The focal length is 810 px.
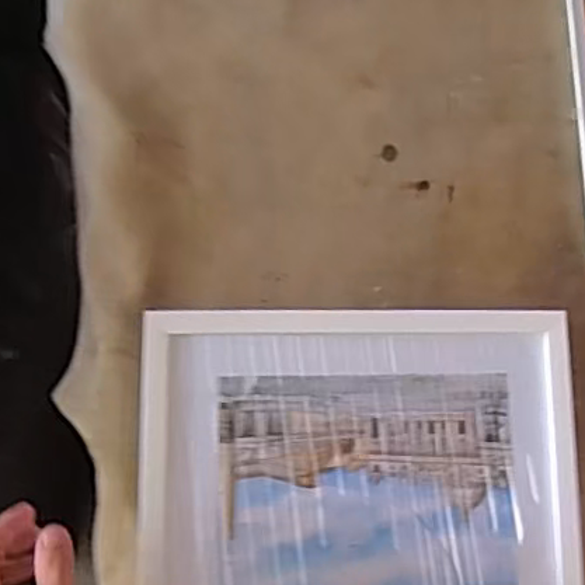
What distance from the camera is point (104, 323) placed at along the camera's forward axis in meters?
0.683

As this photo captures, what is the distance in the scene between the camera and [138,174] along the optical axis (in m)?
0.706

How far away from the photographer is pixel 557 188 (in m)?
0.689

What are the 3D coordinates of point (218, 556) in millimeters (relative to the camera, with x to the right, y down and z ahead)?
(-54, 195, 594)

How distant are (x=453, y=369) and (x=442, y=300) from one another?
7.1cm

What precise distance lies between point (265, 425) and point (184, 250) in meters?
0.166

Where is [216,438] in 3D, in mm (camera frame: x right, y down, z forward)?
(-55, 111, 617)

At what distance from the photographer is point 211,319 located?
2.091 feet

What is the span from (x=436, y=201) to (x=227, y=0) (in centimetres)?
24.5

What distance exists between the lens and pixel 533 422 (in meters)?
0.607

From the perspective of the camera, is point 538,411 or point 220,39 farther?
point 220,39

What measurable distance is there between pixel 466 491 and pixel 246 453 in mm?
172

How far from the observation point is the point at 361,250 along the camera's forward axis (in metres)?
0.696

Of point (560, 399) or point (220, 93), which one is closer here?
point (560, 399)

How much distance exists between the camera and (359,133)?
714 millimetres

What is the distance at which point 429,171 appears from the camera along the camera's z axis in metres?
0.703

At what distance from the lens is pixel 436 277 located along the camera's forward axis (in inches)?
26.91

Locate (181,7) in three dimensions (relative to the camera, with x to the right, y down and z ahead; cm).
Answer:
(-8.7, -23.6, 74.3)

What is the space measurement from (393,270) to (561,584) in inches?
11.49

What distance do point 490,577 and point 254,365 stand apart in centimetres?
24.5

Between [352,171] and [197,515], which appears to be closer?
[197,515]
